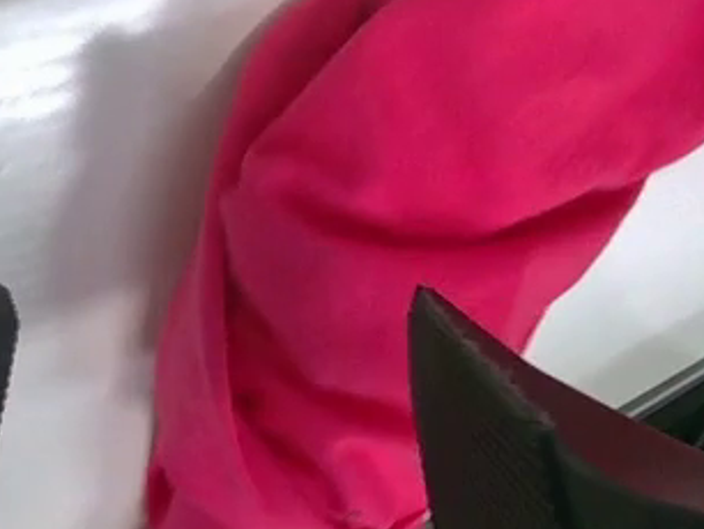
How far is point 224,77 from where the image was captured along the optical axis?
199 mm

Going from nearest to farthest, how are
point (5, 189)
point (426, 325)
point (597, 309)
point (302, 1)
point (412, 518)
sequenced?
1. point (426, 325)
2. point (5, 189)
3. point (302, 1)
4. point (412, 518)
5. point (597, 309)

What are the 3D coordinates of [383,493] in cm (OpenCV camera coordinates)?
(0.6, 5.1, 20.9)

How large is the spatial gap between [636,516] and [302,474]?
0.146 meters

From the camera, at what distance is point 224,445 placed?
0.199 metres

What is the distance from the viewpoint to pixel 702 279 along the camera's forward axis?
0.459 m

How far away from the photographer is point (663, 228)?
39.9 centimetres

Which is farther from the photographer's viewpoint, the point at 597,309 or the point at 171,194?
the point at 597,309

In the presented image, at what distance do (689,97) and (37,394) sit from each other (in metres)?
0.175

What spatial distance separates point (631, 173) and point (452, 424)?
13.3 centimetres

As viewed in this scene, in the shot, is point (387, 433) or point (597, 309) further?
point (597, 309)

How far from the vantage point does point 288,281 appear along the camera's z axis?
0.191 meters

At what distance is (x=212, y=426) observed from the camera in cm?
19.9

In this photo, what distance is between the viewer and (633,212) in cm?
37.2

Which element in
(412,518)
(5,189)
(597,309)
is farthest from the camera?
(597,309)

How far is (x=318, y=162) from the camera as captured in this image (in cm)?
18.8

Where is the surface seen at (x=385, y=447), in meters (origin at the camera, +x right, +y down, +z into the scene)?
(0.007, 0.040, 0.203)

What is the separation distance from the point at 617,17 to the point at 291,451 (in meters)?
0.123

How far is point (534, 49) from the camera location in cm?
20.0

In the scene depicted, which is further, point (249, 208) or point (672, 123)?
point (672, 123)

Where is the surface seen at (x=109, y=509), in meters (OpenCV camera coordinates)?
(-0.069, 0.069, 0.254)

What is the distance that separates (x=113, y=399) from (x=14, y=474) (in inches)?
1.21
